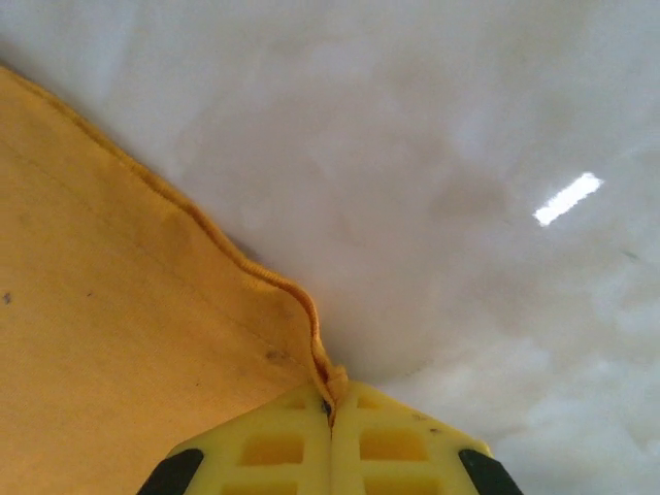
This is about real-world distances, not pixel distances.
d(the spot at pixel (521, 465), the spot at pixel (366, 414)) ... 2.3 inches.
measured depth of the spot at pixel (366, 414) ... 3.0 inches.
the spot at pixel (345, 242) distance from the spot at pixel (433, 31) ... 1.7 inches.
the spot at pixel (338, 109) vs the spot at pixel (521, 465) nearer ... The spot at pixel (338, 109).
line length the spot at pixel (480, 400) to the spot at pixel (338, 109) ... 2.9 inches.
